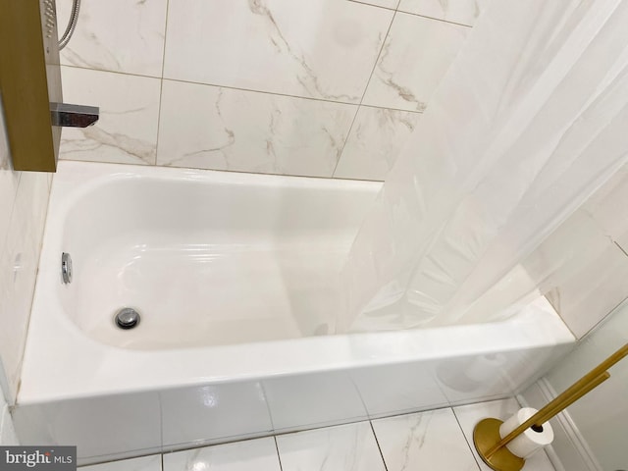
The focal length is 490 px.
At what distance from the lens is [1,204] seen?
72cm

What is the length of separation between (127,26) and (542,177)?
1.00 meters

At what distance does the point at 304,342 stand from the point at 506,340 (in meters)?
0.59

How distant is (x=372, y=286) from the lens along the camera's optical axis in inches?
49.0

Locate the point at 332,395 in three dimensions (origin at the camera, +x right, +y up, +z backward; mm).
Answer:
(49, -431, -1309)

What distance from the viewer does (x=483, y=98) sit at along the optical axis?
899 mm

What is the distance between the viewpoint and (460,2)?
1331 mm

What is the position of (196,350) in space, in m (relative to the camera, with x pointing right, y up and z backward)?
(-0.26, -0.26, -1.08)

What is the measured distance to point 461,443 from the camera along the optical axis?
1.61 m

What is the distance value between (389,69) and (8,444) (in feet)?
4.26

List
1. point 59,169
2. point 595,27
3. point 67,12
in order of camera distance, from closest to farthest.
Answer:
point 595,27 → point 67,12 → point 59,169

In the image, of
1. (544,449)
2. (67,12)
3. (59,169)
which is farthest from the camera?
(544,449)

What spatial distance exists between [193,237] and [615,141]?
4.15ft

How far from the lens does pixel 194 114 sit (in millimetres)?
1394

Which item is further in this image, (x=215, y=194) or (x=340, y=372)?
(x=215, y=194)

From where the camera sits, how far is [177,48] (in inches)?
48.8

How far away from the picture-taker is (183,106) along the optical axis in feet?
4.49

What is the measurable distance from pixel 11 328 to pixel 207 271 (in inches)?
33.0

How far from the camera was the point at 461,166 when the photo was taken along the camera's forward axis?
3.17 ft

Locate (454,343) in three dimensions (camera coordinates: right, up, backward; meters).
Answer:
(0.37, -0.29, -1.29)

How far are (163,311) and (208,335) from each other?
6.4 inches

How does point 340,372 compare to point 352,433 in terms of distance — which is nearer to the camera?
point 340,372

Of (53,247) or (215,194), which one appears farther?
(215,194)
